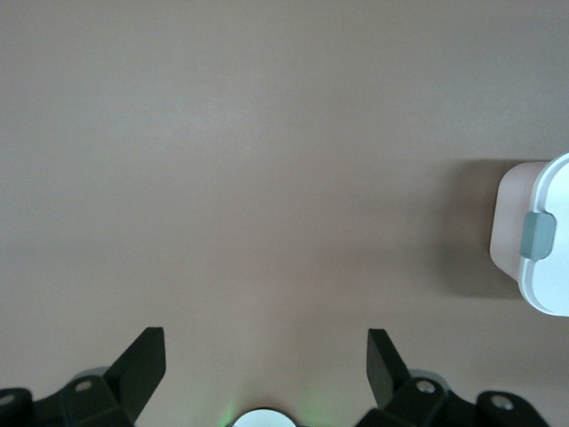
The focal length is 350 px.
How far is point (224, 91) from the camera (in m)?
0.59
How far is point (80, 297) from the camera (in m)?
0.67
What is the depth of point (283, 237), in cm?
63.8
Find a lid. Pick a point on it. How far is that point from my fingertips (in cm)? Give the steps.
Where the fingertips would meet: at (265, 347), depth ~ 16.4 cm
Lid: at (544, 251), depth ~ 46.8 cm
Forward = object depth - fingertip depth = 46.8 - 16.4 = 30.4 cm
Right of the fingertips ~ 36.3 cm
Down from the fingertips ~ -1.6 cm
Straight-line distance = sqrt(forward**2 + right**2 + down**2) = sqrt(30.4**2 + 36.3**2 + (-1.6)**2) = 47.4 cm
